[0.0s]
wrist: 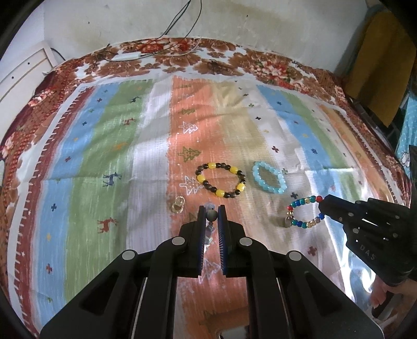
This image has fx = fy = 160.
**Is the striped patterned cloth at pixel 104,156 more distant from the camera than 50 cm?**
No.

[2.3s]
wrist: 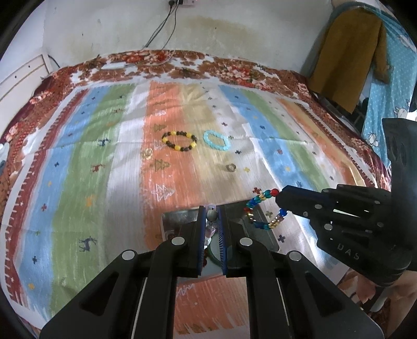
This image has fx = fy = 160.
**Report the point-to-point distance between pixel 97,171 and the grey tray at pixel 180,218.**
Measured in 3D, the distance from pixel 97,171 to the grey tray at pixel 180,218 is 22.0 cm.

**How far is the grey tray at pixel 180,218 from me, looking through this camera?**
The camera sees the grey tray at pixel 180,218 at a depth of 19.1 cm.

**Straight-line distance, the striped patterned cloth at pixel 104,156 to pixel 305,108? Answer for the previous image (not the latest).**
The vector from the striped patterned cloth at pixel 104,156 to pixel 305,108 has a length of 68.1 cm.

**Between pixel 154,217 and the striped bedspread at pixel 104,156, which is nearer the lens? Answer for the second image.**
Of the two, the striped bedspread at pixel 104,156 and pixel 154,217, the one nearest the camera is pixel 154,217.

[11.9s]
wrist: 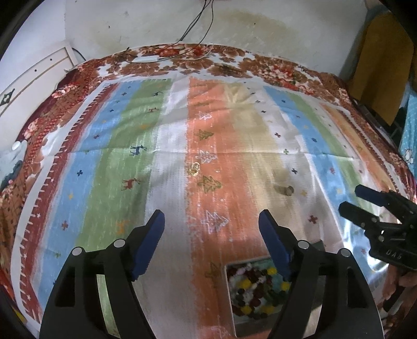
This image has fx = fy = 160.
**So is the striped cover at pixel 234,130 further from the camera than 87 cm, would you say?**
No.

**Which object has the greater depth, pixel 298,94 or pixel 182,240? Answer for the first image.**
As for pixel 298,94 and pixel 182,240, the farther away is pixel 298,94.

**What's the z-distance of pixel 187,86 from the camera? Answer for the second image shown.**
The z-distance from the camera to pixel 187,86 is 59.9 cm.

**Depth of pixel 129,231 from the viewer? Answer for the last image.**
The estimated depth of pixel 129,231 from the camera is 20.5 cm.

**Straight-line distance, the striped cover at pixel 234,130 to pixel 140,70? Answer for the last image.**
Going straight from the striped cover at pixel 234,130 to pixel 140,70 covers 56.7 cm.

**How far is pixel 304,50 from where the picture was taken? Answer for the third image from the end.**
The camera is separated from pixel 304,50 by 70.2 cm.

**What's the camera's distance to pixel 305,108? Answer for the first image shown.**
Measured from the camera, pixel 305,108 is 52.7 cm away.

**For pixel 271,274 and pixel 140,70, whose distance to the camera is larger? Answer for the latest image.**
For pixel 271,274 versus pixel 140,70, the deeper object is pixel 140,70.

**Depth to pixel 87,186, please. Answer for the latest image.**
The distance from the camera to pixel 87,186 is 23.8 cm.

